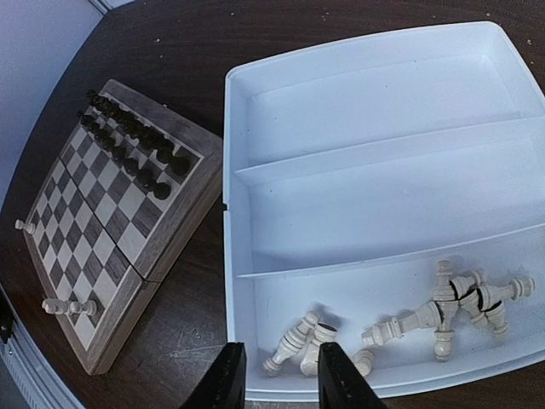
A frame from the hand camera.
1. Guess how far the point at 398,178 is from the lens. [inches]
8.3
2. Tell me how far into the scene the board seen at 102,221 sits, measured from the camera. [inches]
10.7
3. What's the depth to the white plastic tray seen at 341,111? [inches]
9.6
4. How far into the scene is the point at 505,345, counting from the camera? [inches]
5.5
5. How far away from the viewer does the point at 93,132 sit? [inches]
12.7
